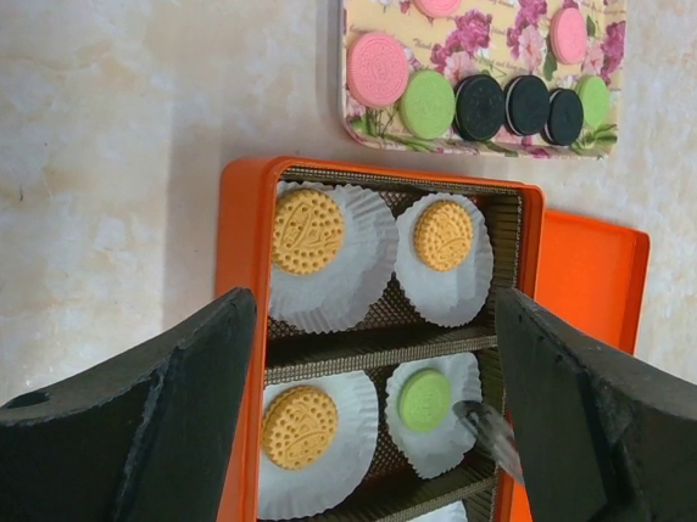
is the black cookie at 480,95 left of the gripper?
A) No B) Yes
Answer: A
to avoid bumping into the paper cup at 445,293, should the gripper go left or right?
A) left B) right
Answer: A
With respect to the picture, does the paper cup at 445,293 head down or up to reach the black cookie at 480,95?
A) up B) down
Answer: A
